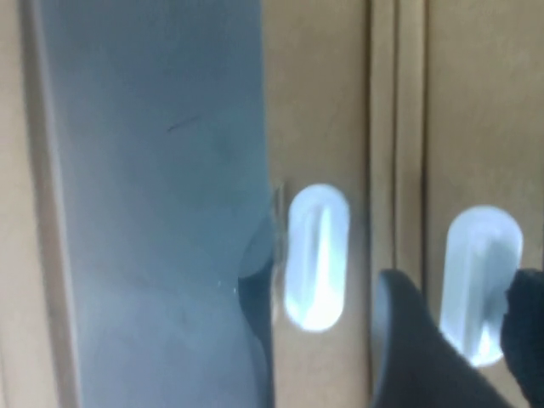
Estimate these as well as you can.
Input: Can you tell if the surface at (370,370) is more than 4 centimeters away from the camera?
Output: yes
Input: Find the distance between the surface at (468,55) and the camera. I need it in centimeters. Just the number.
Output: 12.5
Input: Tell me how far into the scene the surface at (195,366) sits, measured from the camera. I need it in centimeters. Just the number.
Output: 17.7
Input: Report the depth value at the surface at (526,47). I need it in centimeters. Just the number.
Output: 12.1
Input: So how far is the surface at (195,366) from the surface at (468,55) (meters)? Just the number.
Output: 0.128
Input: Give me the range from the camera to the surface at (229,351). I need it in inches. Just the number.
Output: 6.8
